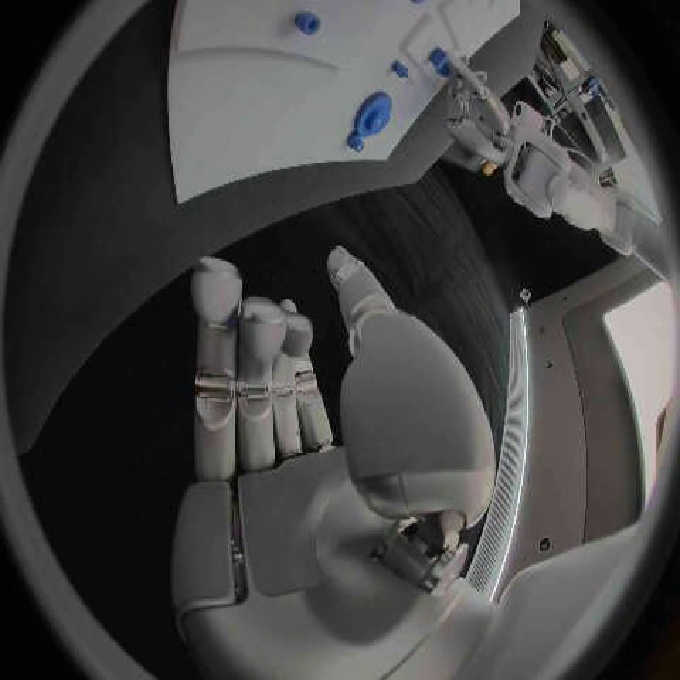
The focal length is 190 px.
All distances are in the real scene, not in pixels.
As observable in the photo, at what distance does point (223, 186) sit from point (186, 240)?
0.222ft

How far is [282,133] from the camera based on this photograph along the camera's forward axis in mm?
148

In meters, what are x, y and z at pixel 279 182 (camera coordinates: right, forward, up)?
(-0.074, 0.217, 0.168)

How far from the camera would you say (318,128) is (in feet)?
0.556

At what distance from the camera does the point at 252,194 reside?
7.95 inches

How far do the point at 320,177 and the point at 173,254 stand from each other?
23.6 centimetres

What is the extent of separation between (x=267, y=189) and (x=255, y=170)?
0.151ft

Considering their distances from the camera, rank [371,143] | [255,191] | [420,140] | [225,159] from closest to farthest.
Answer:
[225,159] → [255,191] → [371,143] → [420,140]

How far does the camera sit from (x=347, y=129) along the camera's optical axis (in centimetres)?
19.8

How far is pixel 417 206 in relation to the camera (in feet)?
4.179

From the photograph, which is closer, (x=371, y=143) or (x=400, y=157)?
(x=371, y=143)

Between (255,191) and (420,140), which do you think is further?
(420,140)

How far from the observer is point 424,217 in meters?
1.296

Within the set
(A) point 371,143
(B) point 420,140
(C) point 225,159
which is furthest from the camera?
(B) point 420,140

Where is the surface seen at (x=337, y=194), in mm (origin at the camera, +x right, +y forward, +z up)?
(6, 359, 243)

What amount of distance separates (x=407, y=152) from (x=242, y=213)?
41.5 cm

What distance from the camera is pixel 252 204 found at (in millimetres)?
216

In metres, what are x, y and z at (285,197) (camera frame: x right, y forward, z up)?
(-0.075, 0.254, 0.172)

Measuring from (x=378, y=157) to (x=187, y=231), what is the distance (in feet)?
1.165

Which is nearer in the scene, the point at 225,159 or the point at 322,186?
the point at 225,159

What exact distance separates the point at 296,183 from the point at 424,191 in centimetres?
167.0

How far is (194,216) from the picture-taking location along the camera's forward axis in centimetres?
15.7

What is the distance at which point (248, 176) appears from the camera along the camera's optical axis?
170mm
